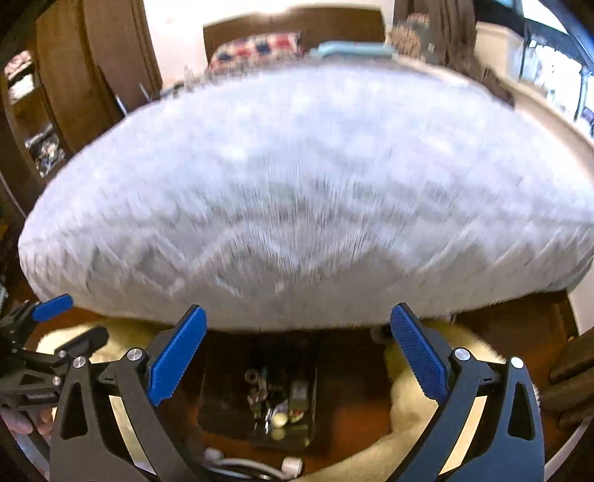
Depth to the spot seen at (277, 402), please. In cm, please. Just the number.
45
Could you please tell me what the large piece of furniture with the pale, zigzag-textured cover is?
A bed
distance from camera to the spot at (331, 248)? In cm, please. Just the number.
17
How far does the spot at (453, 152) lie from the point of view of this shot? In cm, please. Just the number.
18
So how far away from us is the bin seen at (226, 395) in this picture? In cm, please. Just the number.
47
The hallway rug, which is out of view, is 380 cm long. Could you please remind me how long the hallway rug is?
380 cm
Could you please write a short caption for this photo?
A gripper with blue pads is held open in front of a neatly covered bed.
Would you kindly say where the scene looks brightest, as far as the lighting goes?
By the window, upper right
